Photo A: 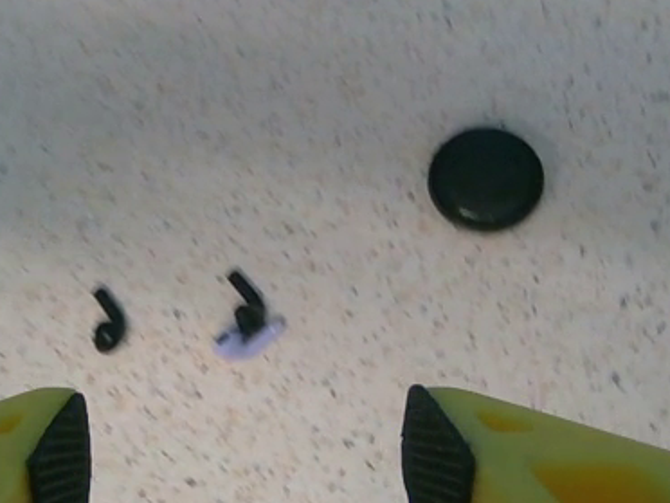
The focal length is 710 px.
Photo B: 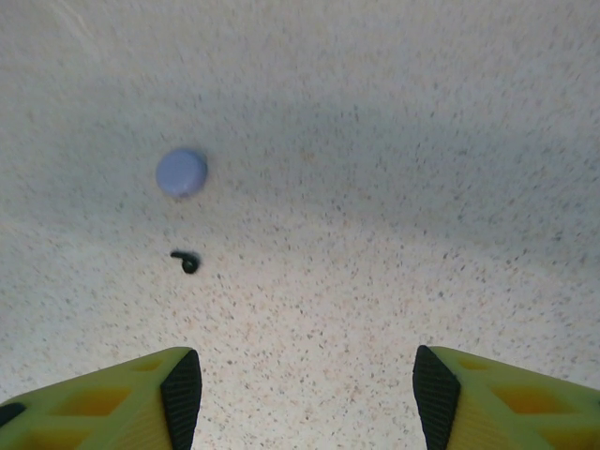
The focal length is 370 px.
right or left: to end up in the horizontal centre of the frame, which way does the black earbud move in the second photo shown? right
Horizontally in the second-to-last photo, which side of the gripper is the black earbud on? left
